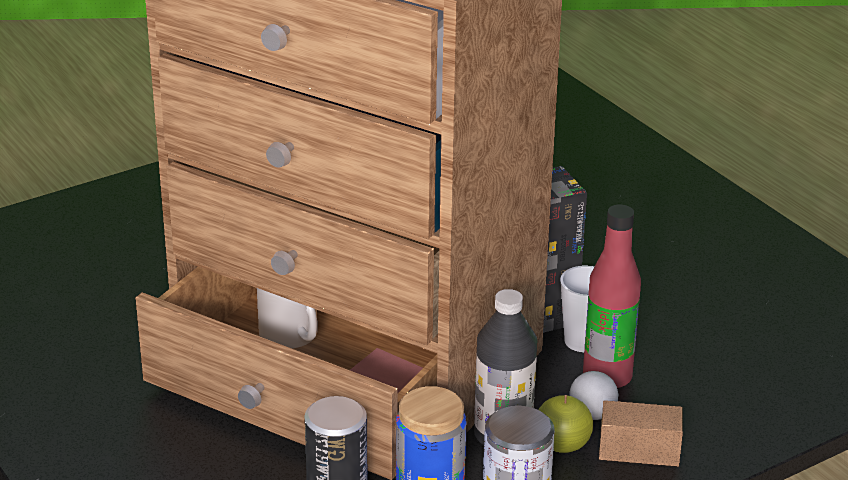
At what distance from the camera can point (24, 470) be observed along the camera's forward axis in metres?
2.00

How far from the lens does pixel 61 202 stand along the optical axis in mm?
2473

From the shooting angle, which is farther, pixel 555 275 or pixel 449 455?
pixel 555 275

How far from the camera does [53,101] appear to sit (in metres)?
4.08

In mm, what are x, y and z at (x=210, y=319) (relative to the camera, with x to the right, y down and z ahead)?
(-240, 89, 2011)

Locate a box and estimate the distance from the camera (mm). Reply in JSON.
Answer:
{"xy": [641, 433], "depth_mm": 1995}

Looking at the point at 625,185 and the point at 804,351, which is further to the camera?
the point at 625,185

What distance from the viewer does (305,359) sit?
1.95 m

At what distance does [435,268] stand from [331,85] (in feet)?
0.75

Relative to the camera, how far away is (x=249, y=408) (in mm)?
1991

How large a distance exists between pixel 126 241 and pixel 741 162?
6.078 feet

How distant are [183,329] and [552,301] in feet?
1.53

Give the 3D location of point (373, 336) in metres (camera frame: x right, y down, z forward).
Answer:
(-0.062, 0.118, 2.189)

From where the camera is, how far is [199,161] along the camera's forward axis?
6.540 ft

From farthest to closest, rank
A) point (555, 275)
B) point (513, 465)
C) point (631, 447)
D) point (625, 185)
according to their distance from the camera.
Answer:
point (625, 185) → point (555, 275) → point (631, 447) → point (513, 465)

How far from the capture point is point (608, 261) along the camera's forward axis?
6.736 feet

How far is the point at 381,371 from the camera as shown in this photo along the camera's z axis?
212.4 cm

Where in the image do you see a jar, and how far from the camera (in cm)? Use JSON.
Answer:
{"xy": [430, 435], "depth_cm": 186.8}

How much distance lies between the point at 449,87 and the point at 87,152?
224.7cm
